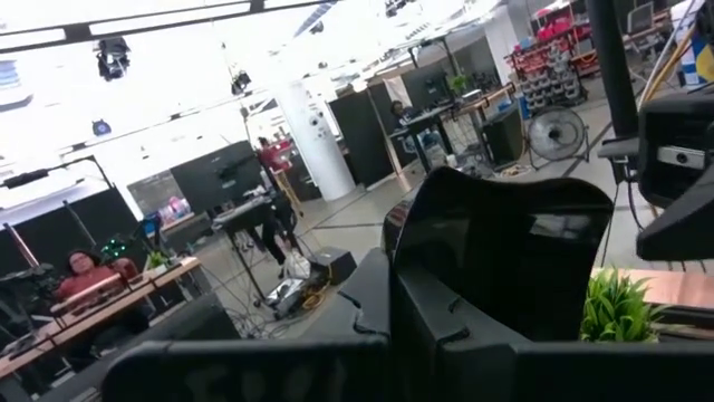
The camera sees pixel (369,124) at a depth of 5.1 m.
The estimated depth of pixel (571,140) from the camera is 3.6 m.
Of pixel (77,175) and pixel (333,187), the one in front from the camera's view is pixel (77,175).
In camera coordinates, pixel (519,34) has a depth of 4.7 m.
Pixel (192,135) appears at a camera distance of 4.5 m.
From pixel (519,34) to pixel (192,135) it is 4.4 m.
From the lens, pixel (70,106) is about 3.7 m away.
